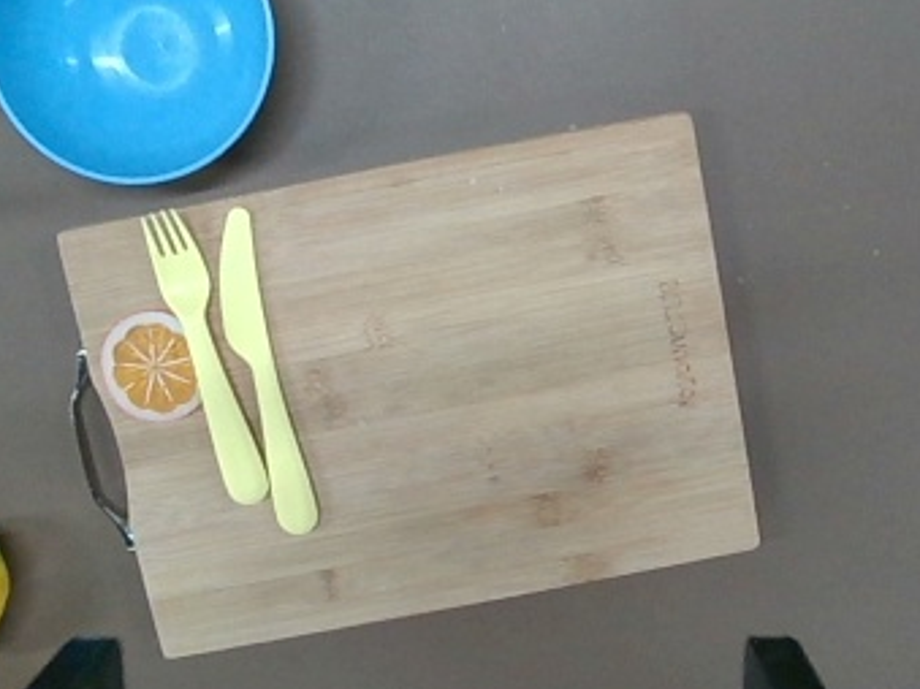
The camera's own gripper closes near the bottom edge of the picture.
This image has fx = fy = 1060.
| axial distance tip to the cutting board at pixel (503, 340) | 38.4 cm |
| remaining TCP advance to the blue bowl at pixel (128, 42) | 37.2 cm |
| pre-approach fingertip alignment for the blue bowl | 17.7 cm left, 14.1 cm up |
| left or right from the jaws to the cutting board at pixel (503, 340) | Right |
